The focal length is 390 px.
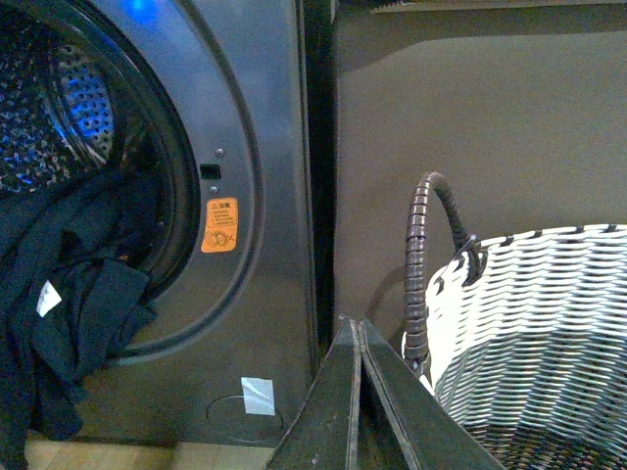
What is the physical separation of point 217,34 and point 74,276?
320 mm

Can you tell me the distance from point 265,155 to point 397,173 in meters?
0.123

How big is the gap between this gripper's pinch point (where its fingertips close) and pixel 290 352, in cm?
39.2

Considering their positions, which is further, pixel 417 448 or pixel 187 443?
pixel 187 443

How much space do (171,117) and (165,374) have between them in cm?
34.6

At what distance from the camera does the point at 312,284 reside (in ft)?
1.402

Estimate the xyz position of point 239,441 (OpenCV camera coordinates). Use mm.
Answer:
(-113, 308, 591)

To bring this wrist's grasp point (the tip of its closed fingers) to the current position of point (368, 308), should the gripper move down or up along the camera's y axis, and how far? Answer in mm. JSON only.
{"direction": "down", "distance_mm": 59}

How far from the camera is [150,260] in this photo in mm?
437

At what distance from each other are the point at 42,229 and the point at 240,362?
0.891 feet

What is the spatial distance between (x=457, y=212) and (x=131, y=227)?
355 mm

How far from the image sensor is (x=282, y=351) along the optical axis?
475 millimetres

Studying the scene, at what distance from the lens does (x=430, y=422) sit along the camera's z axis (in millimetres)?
65

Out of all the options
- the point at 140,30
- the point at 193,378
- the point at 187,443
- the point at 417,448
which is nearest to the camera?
the point at 417,448

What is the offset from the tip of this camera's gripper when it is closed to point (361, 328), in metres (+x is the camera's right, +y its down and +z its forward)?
(0.004, -0.001, -0.005)

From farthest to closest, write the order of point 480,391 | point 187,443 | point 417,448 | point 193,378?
point 187,443 → point 193,378 → point 480,391 → point 417,448

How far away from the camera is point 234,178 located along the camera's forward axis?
0.370 m

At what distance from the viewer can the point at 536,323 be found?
401 mm

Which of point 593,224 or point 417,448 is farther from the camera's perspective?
point 593,224

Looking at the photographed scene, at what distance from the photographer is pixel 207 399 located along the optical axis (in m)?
0.542

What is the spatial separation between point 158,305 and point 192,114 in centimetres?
23.9

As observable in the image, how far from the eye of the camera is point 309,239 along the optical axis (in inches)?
15.68

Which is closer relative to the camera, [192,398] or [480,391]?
[480,391]

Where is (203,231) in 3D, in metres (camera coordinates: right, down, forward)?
(-0.115, -0.008, 0.406)

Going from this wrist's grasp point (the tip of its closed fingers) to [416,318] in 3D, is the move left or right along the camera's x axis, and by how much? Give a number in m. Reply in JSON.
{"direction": "right", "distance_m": 0.046}

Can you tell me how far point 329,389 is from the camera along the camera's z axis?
7.3 centimetres

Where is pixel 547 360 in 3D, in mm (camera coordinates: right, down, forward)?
(261, 136, 432)
